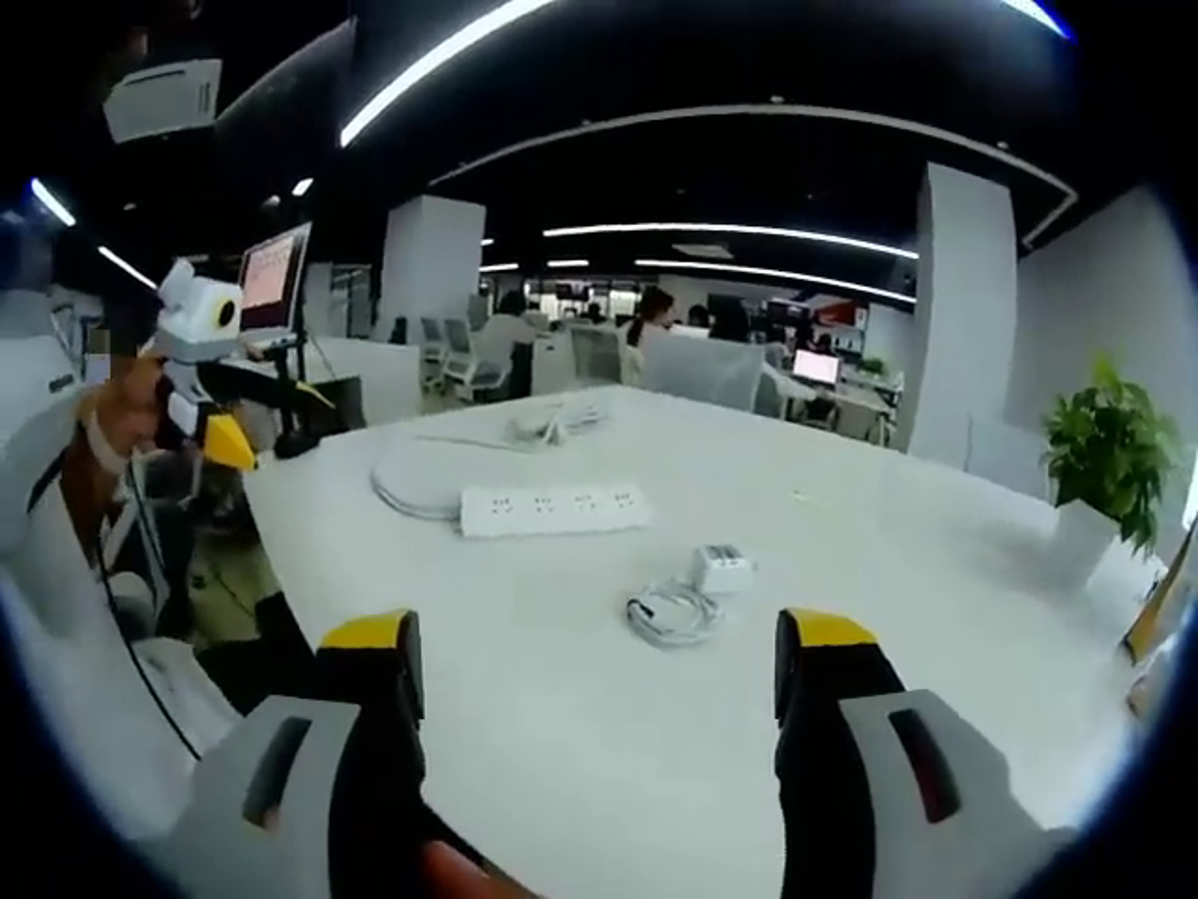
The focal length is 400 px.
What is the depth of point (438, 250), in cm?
411.9
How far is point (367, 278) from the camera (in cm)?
438.7
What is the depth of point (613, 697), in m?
0.216
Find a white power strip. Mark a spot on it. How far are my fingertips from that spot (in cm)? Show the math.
Where the fingertips would meet: pixel (631, 607), depth ≈ 12.8 cm
White power strip: pixel (558, 510), depth ≈ 40.8 cm
Forward = object depth - fingertip depth = 40.8 - 12.8 = 28.0 cm
Right of the fingertips ≈ -5.3 cm
Down from the fingertips ≈ 1.1 cm
Straight-line distance = √(forward² + right² + down²) = √(28.0² + (-5.3)² + 1.1²) = 28.5 cm
